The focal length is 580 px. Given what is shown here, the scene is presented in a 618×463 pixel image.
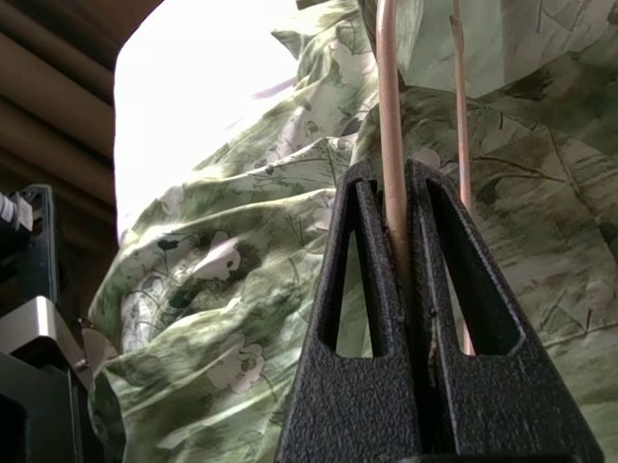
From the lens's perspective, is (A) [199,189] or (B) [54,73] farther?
(B) [54,73]

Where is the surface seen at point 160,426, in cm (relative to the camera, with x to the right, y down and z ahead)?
(-10.7, 14.2, 43.3)

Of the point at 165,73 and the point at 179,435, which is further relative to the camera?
the point at 165,73

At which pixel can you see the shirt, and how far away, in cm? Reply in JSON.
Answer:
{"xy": [579, 189], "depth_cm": 30.8}

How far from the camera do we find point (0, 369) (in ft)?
1.627

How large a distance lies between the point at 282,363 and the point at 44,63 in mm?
1333

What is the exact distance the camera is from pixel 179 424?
0.428 metres

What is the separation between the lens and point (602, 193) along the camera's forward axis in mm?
301

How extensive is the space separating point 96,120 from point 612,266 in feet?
4.926

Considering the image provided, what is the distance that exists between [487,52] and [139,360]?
0.332m

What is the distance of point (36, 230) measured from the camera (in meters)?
0.730

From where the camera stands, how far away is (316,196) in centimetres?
42.9

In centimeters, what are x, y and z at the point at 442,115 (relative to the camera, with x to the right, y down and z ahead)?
(8.8, -7.7, 37.1)

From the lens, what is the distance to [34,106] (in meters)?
1.478

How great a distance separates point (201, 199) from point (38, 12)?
1209 mm

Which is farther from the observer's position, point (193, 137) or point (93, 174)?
point (93, 174)

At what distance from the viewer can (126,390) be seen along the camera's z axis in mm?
455

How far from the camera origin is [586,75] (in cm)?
30.3

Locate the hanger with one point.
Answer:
(388, 54)
